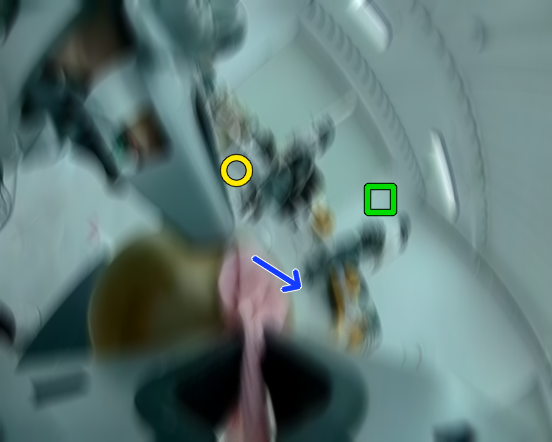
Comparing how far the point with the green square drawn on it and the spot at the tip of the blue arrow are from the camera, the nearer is the spot at the tip of the blue arrow.
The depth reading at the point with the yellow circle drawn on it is 3.30 m.
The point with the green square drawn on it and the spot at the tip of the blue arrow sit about 2.89 m from each other.
